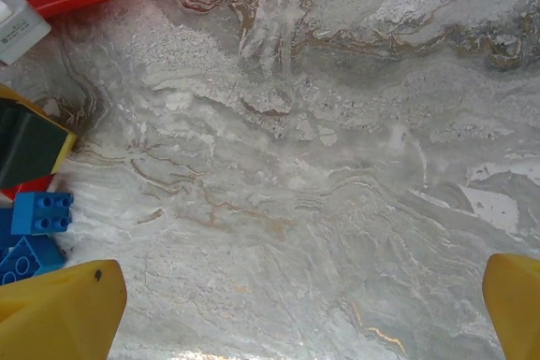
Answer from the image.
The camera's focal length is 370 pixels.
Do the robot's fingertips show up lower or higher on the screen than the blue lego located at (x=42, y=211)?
Lower.
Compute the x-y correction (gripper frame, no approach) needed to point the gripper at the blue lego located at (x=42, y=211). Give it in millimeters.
Left by 199 mm, down by 99 mm.
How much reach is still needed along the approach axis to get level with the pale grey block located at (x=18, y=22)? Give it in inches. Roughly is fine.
7 in.
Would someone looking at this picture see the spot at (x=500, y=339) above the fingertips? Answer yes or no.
No.
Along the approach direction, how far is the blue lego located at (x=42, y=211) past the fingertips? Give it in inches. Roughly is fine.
6 in.
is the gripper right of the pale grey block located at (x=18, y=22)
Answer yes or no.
Yes.
